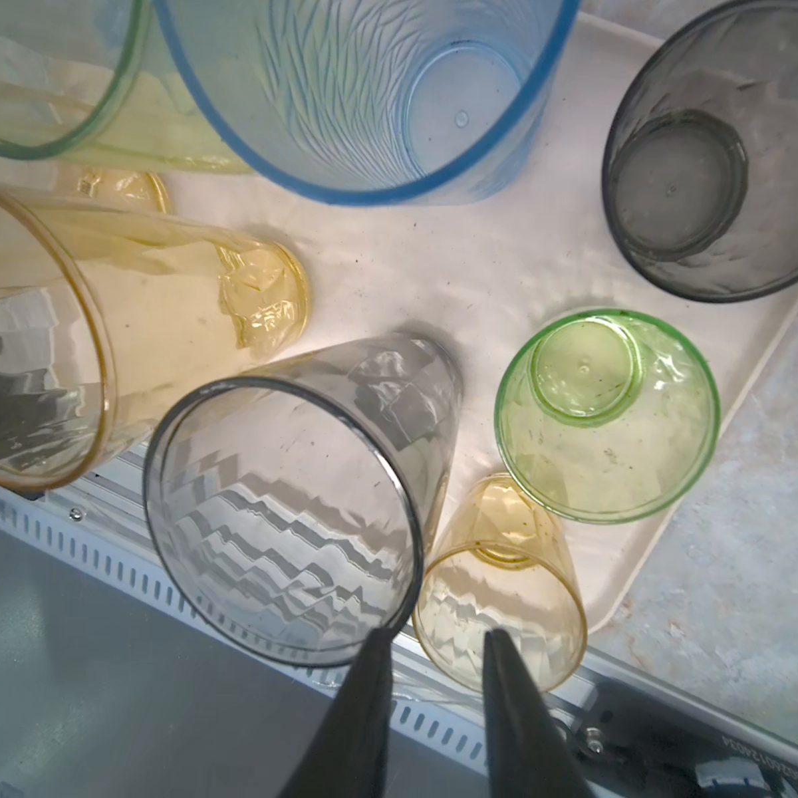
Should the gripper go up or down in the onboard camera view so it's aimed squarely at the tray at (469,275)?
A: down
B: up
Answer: B
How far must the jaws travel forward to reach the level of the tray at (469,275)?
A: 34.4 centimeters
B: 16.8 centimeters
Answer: B
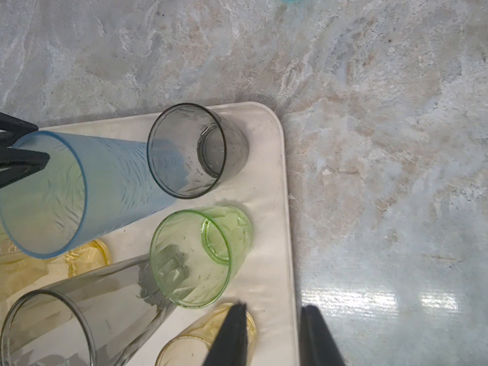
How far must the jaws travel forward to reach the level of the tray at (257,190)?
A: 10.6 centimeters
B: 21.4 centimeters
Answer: B
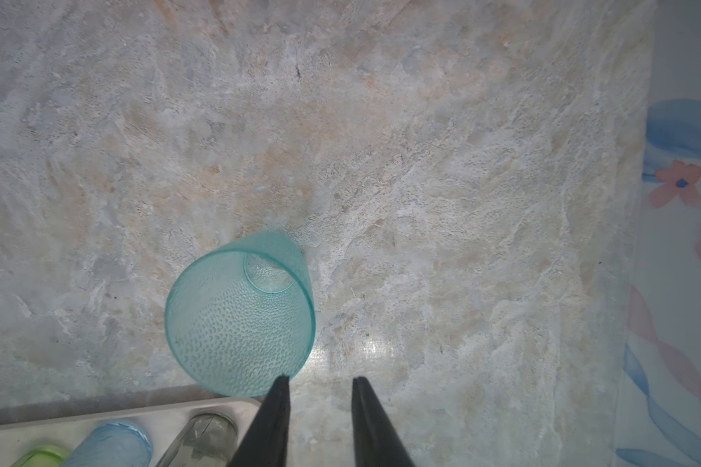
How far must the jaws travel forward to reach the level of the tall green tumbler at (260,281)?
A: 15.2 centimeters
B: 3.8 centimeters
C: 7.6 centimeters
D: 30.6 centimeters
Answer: A
